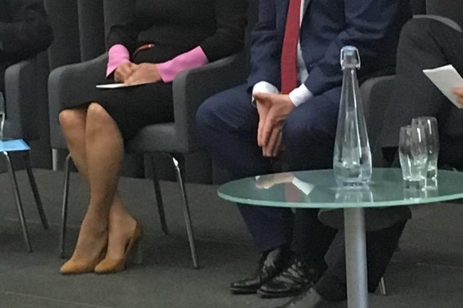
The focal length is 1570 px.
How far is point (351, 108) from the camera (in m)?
3.322
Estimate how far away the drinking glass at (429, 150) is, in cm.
330.1
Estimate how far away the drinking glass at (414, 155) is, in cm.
328.7
